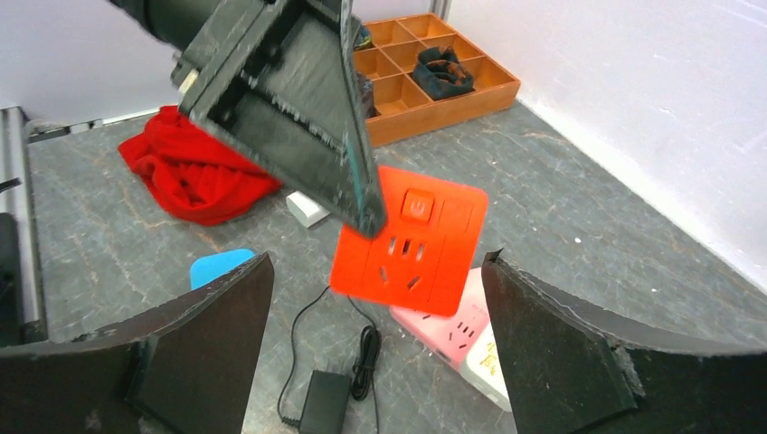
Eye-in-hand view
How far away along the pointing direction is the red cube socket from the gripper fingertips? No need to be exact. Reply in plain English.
Still 1 centimetre.
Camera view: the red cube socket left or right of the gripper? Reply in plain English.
Right, as far as I can tell.
